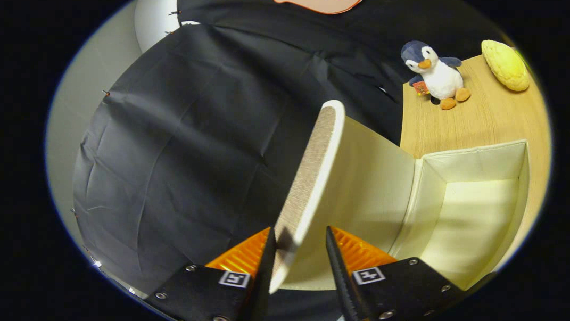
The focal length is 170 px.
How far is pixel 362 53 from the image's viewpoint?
625 mm

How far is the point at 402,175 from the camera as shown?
0.639 feet

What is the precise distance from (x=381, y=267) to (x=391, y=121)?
0.97 metres

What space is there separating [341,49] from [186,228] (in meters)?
1.14

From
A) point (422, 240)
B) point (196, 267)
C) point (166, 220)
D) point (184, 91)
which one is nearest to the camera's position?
point (196, 267)

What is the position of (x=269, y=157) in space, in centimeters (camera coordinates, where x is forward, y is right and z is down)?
(69.7, -6.2, -1.4)

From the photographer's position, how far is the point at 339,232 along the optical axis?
0.404 feet

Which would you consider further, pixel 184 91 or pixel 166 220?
pixel 184 91

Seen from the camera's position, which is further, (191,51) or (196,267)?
(191,51)

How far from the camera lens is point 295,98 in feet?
2.52

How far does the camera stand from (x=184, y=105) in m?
0.66

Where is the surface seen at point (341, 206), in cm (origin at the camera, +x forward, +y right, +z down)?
(15.7, 5.4, 5.2)

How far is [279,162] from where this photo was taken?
0.70 m

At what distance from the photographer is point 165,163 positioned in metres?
0.59

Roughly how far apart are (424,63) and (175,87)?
959 millimetres

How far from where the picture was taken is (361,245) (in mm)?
100

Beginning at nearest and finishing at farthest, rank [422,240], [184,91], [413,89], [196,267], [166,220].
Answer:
[196,267] < [422,240] < [413,89] < [166,220] < [184,91]

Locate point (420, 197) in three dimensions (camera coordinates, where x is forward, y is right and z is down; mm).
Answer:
(196, 198, 64)

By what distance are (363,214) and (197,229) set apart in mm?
650

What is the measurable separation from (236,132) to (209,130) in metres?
0.11

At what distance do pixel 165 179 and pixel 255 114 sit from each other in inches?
19.39

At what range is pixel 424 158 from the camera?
0.20 metres

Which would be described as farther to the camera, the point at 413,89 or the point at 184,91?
the point at 184,91
